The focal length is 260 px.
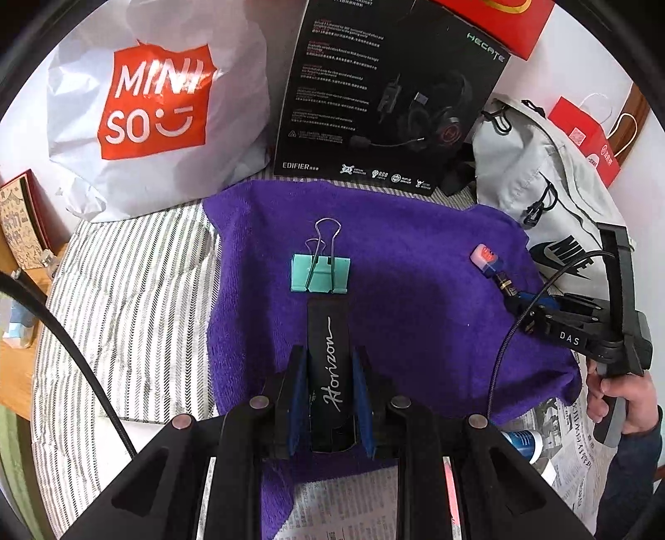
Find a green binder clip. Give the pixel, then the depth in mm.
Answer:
(319, 274), 183 mm

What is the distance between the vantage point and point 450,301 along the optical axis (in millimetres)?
216

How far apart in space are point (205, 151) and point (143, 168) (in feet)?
0.169

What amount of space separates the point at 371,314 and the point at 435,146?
0.694ft

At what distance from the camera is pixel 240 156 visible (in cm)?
20.9

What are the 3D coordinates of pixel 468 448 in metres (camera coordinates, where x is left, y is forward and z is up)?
(-0.041, 0.056, -0.047)

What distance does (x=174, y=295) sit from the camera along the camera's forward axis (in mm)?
166

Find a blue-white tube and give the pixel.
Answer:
(524,443)

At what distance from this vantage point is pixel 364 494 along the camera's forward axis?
0.123 metres

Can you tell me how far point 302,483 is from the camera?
0.121 meters

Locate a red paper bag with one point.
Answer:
[586,141]

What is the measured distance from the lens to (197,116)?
0.121 meters

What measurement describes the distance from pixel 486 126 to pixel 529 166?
9.1cm

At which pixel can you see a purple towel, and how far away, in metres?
(416, 324), 0.194 metres

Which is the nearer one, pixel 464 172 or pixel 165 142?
pixel 165 142

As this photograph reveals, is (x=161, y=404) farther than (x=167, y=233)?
No

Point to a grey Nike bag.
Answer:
[540,187]

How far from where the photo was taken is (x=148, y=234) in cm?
18.6

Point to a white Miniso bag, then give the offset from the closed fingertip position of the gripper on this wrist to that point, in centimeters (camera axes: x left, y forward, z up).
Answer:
(154, 108), offset (10.9, -2.9, 14.7)

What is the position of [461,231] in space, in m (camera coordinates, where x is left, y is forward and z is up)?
(-0.150, 0.254, 0.064)

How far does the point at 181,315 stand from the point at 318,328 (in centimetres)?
10.6

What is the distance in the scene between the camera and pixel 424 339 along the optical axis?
188 millimetres

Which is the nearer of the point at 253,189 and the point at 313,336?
the point at 313,336
